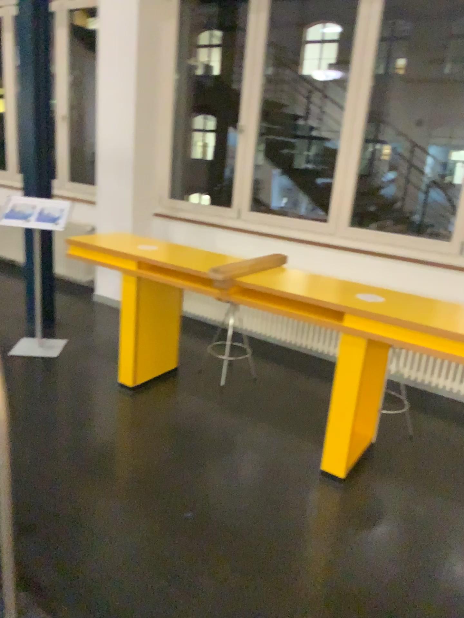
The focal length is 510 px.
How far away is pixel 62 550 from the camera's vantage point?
75.1 inches

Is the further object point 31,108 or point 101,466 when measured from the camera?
point 31,108

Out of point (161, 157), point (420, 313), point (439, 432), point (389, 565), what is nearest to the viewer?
point (389, 565)

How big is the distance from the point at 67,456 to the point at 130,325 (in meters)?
0.89

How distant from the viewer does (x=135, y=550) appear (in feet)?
6.32

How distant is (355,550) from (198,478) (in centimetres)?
77

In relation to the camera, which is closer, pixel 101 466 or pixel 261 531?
pixel 261 531

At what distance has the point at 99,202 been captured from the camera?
15.3ft

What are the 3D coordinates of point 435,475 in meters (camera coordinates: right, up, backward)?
(1.05, -0.90, -2.61)

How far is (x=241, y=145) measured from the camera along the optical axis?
4.18m

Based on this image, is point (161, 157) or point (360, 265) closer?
point (360, 265)

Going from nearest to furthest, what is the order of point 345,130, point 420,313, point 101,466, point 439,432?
1. point 420,313
2. point 101,466
3. point 439,432
4. point 345,130

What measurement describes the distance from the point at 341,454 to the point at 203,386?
1.16 metres

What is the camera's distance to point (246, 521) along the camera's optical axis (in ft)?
7.04

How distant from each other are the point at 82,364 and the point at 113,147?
6.68ft

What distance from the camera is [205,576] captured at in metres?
1.84

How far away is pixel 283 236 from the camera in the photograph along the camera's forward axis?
13.4 ft

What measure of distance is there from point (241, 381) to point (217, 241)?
1.45 m

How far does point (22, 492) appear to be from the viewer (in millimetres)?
2203

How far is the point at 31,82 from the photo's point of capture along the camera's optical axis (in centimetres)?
366

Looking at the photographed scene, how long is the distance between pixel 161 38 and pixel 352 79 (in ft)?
5.80

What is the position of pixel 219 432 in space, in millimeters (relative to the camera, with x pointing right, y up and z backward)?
(-62, -724, -2816)

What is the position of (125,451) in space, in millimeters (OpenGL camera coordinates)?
(-533, -755, -2555)
